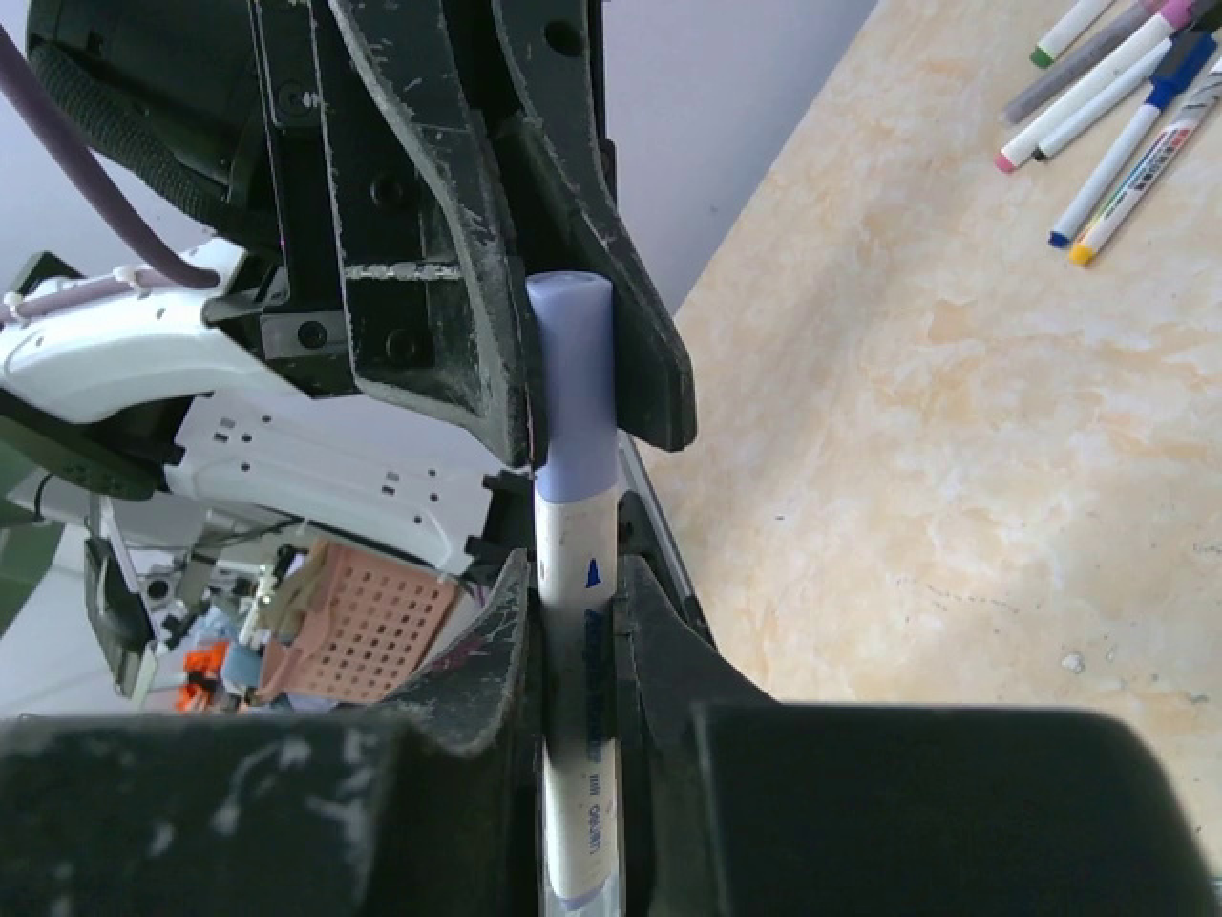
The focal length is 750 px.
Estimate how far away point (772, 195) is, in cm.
65.7
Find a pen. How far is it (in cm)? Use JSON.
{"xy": [1165, 148], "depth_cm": 33.2}
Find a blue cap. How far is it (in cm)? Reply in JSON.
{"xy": [569, 300], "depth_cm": 9.7}
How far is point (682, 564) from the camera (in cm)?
56.4
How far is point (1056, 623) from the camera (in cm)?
30.4
